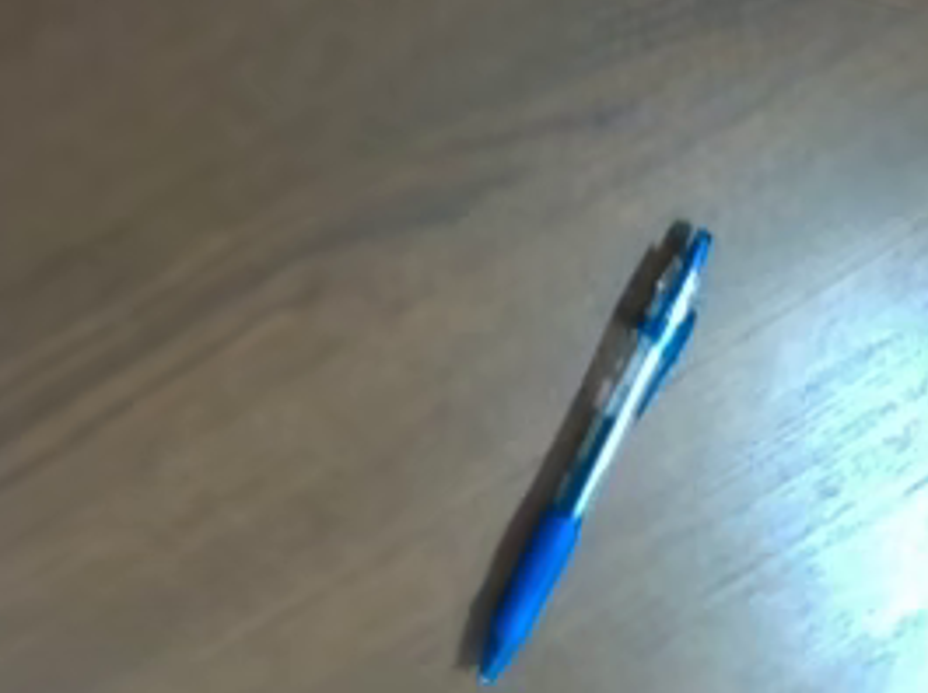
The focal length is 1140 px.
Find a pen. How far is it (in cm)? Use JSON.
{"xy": [670, 313], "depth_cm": 32.5}
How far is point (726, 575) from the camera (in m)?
0.35
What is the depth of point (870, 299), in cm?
34.4
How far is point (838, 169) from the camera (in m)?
0.33
